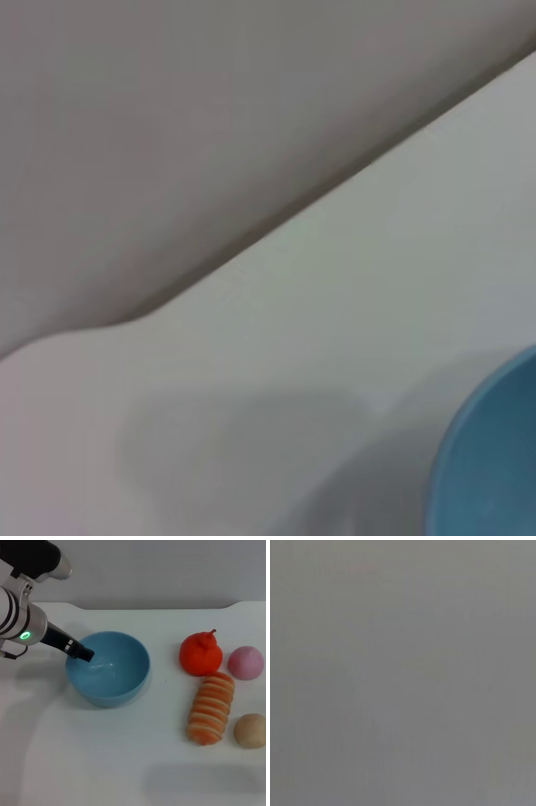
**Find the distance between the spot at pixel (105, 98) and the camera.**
26.3 cm

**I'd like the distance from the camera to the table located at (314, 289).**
32.6 cm

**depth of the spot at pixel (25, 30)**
22.6 cm

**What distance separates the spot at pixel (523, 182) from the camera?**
35.2 cm

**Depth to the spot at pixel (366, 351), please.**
30.5 cm

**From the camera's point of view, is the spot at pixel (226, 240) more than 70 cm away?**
no

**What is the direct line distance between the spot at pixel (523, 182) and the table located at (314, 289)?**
12.5 cm

